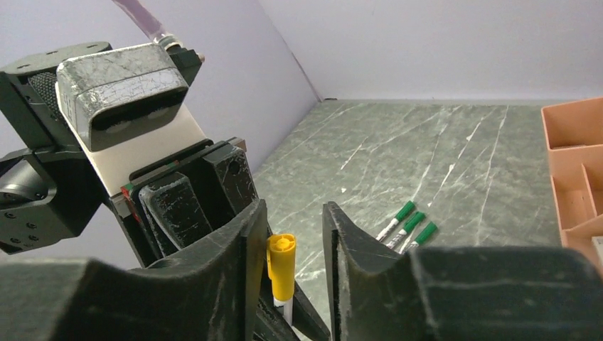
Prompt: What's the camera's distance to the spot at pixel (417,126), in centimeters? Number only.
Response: 65.1

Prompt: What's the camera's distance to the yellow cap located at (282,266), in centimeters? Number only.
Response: 14.1

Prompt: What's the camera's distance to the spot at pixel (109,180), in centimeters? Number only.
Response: 14.7

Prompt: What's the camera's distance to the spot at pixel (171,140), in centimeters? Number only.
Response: 16.6

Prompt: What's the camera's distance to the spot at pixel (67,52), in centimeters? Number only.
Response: 19.0

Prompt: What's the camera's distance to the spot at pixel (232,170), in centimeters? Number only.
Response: 16.9

